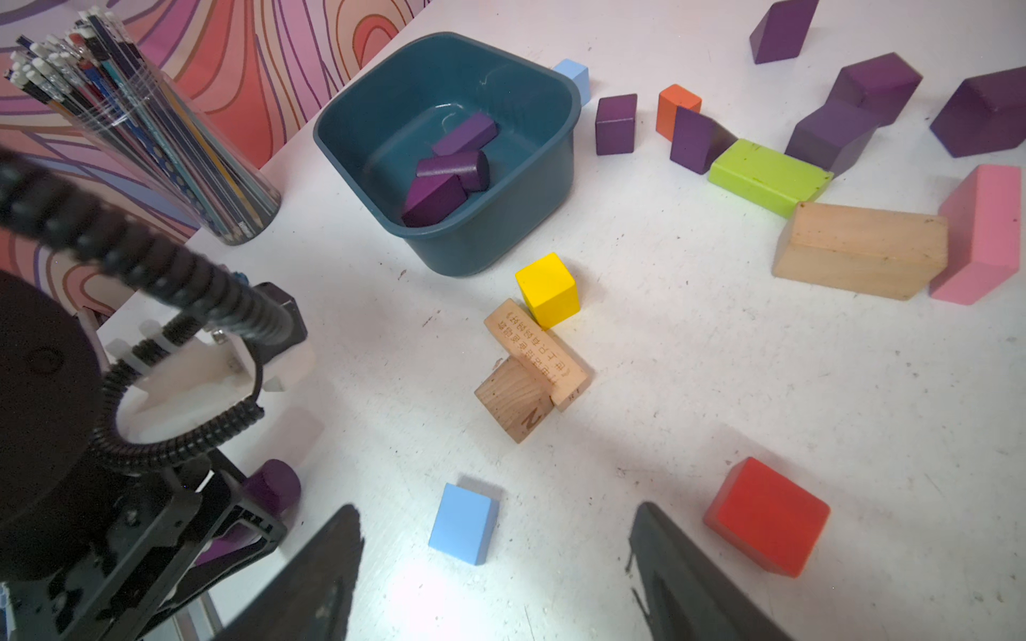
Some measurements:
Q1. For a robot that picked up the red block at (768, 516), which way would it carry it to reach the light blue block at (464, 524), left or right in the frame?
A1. left

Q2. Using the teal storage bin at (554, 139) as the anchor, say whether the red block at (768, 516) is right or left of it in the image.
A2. right

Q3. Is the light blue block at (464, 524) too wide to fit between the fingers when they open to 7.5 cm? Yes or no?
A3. no

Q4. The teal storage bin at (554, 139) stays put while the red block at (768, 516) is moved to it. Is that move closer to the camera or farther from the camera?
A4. farther

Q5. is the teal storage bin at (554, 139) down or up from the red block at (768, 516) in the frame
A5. up

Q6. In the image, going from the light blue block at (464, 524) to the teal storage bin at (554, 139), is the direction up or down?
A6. up

